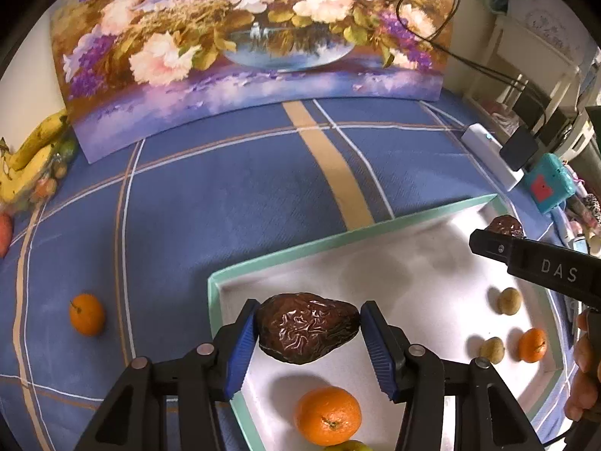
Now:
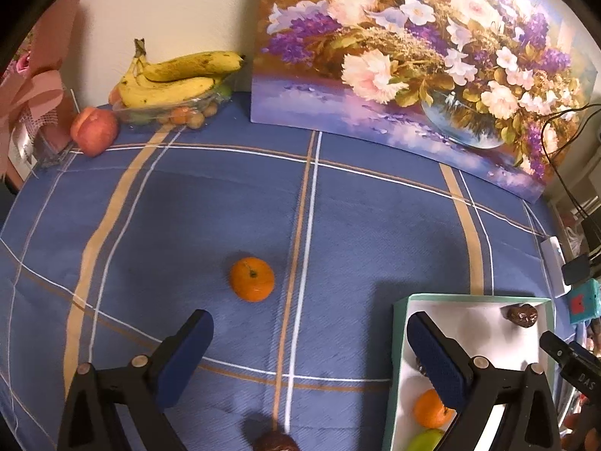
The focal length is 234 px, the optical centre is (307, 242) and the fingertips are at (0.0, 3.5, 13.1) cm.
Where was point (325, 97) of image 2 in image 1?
[130, 106]
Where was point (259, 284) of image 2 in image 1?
[85, 318]
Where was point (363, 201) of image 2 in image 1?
[173, 189]
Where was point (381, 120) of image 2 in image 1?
[191, 94]
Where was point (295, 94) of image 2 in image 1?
[107, 120]
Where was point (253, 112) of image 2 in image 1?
[87, 154]
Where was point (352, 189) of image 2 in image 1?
[164, 182]
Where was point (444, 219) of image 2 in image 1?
[282, 159]
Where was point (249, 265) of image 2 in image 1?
[75, 303]
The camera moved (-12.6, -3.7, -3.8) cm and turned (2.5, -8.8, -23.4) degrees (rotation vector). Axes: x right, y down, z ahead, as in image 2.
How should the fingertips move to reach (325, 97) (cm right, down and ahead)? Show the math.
In image 1: (130, 106)
Lens distortion: too large to triangulate
Depth by eye ≈ 25.7 cm
Right of the camera ≈ 2.3 cm
Down from the camera ≈ -18.6 cm
Offset = (right, down, depth) − fingertips = (2.3, -18.6, 25.7) − (0.0, 3.5, 13.1) = (2.3, -22.1, 12.6) cm
Would closing now pinch that exact spot? no
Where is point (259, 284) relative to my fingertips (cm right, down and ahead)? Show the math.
In image 1: (85, 318)
Lens distortion: too large to triangulate
Depth by eye ≈ 17.2 cm
Right of the camera = (x − centre x) × depth / focal length = (259 − 307) × 17.2 / 234 = -3.5 cm
Down from the camera = (y − centre y) × depth / focal length = (284 − 242) × 17.2 / 234 = 3.1 cm
Offset = (right, down, depth) − fingertips = (-3.5, 3.1, 17.2) − (0.0, 3.5, 13.1) = (-3.5, -0.4, 4.1) cm
Would closing now pinch that exact spot? no
